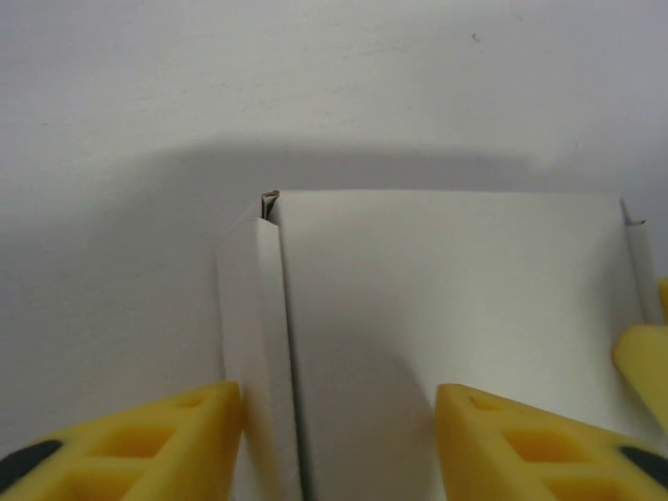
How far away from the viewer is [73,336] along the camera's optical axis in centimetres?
9.8

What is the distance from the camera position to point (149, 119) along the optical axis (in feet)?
0.38

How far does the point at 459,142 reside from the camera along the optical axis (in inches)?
6.97

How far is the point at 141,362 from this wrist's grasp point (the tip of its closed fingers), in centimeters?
5.2

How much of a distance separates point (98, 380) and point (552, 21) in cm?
28.1

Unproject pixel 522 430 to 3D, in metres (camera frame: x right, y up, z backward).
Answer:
(0.033, -0.031, -0.070)

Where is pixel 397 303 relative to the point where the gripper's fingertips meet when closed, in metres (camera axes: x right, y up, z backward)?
(0.014, 0.022, -0.002)

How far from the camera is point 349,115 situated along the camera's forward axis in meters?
0.15

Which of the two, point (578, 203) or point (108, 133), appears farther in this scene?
point (578, 203)

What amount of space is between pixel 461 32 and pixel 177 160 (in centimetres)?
15.0

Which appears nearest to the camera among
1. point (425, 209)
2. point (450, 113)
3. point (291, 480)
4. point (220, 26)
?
point (291, 480)

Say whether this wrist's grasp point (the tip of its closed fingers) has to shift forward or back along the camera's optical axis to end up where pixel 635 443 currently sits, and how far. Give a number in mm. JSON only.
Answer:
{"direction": "back", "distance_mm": 29}

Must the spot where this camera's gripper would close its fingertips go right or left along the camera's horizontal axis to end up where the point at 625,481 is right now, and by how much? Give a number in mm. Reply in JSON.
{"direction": "right", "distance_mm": 38}

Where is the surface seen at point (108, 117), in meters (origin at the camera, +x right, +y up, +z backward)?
(-0.060, 0.036, -0.110)

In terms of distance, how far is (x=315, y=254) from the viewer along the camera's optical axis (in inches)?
3.49

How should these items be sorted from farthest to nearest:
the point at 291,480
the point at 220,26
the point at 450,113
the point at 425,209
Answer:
the point at 450,113 → the point at 220,26 → the point at 425,209 → the point at 291,480

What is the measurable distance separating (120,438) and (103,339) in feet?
0.12

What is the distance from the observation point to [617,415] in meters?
0.12

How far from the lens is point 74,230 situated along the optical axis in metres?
0.10

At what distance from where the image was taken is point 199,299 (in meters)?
0.11

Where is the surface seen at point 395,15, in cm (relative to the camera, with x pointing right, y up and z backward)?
(2.7, 9.9, -17.1)

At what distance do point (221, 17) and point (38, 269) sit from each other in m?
0.09

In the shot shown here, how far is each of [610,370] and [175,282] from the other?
131 millimetres

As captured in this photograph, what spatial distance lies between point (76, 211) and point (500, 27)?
21.1cm

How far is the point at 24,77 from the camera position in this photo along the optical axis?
102 mm

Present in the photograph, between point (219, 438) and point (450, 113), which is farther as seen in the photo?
point (450, 113)
